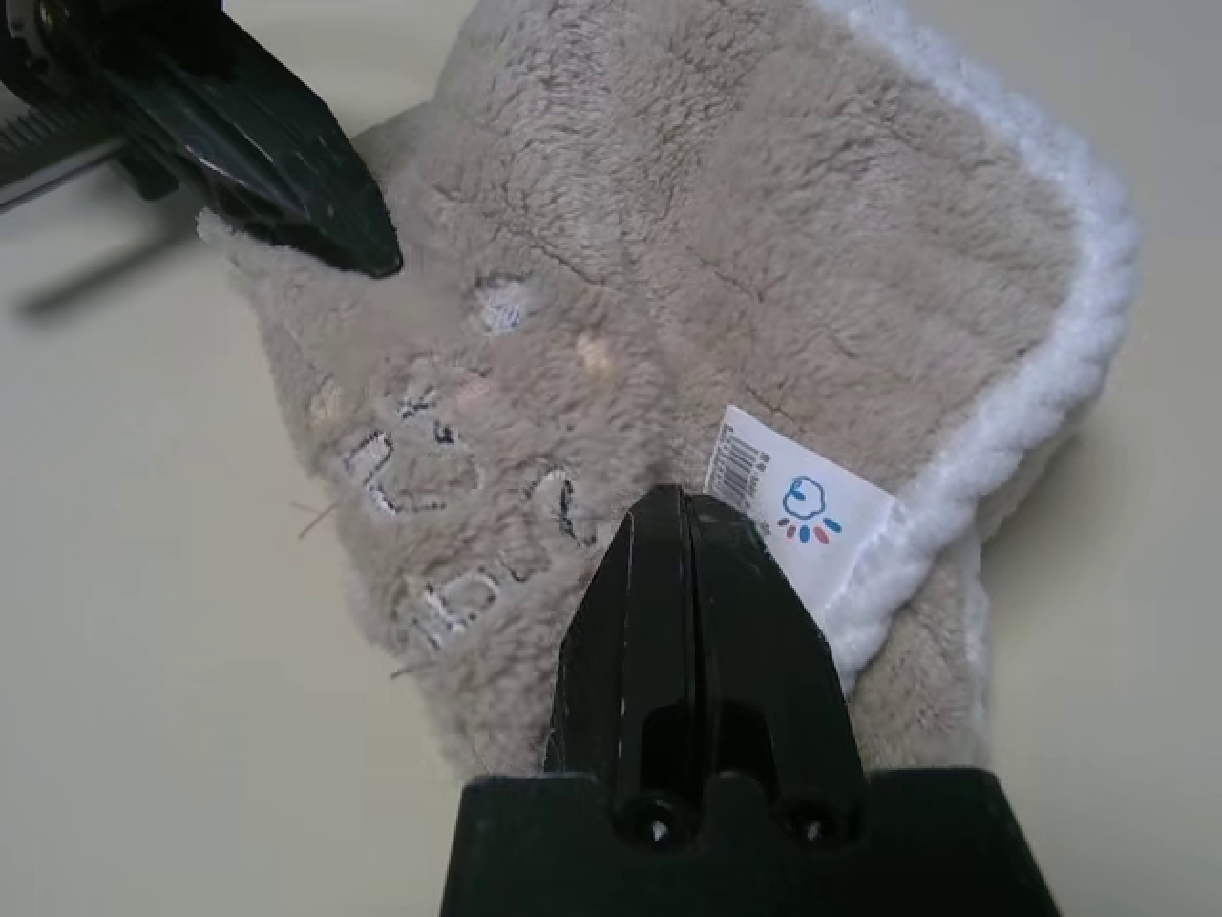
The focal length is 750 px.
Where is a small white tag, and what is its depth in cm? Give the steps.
Position in the image: (812, 507)
Endpoints: (708, 473), (856, 557)
Span in the image = sqrt((856 - 708)**2 + (557 - 473)**2) = 170 px
Physical span ~ 2.6 cm
Depth = focal length * physical span / span in the image = 750 * 2.6 / 170 = 11.5 cm
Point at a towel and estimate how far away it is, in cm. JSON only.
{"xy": [676, 211], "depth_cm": 14.4}
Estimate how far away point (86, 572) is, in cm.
12.8
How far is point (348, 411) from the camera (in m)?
0.132
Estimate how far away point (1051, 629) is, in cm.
12.5
